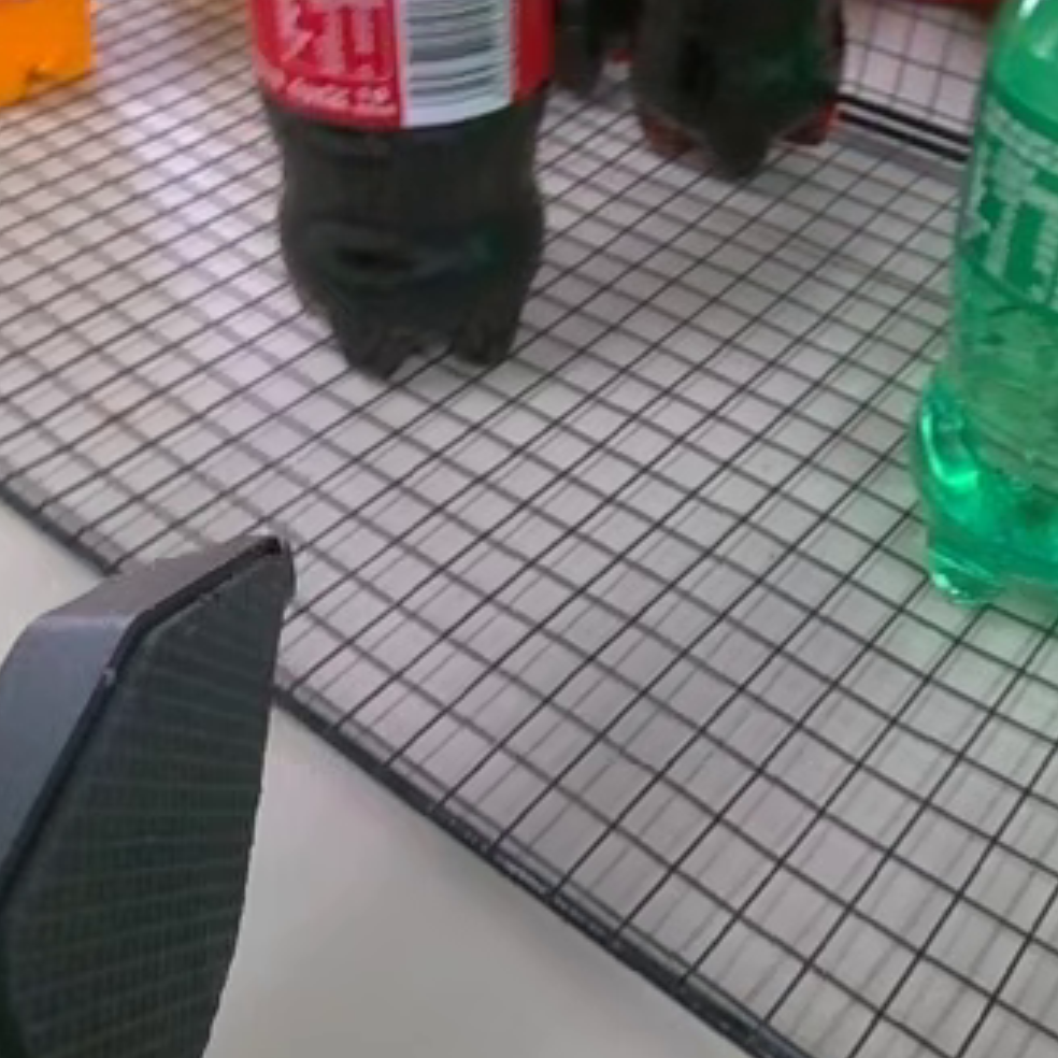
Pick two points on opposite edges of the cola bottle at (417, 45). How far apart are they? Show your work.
True span ≈ 6.0 cm
Edges: (255, 66), (550, 29)
Span in the image = sqrt((550 - 255)^2 + (66 - 29)^2) = 297 px
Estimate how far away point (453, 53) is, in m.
0.249
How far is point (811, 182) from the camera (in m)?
0.371
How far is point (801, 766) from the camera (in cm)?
22.7
